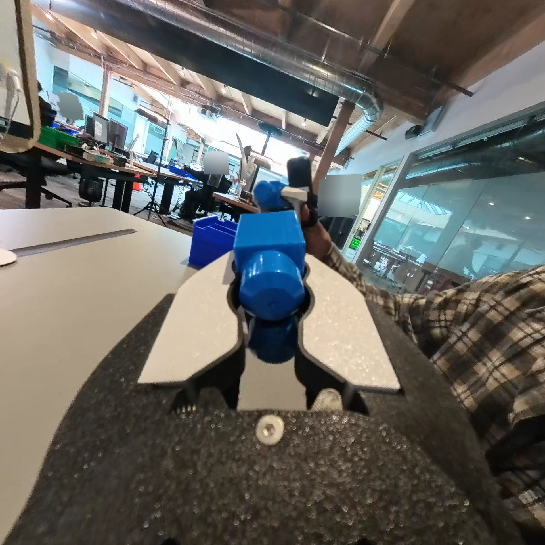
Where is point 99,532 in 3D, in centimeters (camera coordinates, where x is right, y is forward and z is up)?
(-2.8, 3.7, -4.2)

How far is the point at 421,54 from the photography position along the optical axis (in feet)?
9.93

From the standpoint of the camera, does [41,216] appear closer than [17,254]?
No

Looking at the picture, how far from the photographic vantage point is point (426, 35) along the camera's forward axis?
275.6 centimetres

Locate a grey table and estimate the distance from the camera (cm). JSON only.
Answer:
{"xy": [73, 295], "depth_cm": 30.4}

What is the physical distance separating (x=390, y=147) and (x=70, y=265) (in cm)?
556.1

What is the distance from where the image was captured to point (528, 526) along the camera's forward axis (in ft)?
0.72

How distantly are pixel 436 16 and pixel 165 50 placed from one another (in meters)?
3.82

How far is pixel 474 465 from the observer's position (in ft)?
0.16

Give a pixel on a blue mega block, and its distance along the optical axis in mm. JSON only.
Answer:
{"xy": [270, 250], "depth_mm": 101}

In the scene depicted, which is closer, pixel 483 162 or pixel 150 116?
pixel 483 162

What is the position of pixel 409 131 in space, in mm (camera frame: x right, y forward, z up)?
(2201, 3667, 2260)

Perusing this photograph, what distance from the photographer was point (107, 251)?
1.491 ft

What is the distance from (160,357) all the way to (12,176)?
4706 millimetres

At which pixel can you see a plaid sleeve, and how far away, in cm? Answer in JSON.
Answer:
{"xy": [442, 339], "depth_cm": 39.6}

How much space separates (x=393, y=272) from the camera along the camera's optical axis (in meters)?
3.35

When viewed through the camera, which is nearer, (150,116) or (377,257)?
(150,116)

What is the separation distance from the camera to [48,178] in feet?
12.11

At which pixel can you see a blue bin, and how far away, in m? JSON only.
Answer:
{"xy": [211, 241], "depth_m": 0.527}

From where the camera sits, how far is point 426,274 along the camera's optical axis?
272.4cm

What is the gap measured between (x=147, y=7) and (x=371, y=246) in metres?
4.75
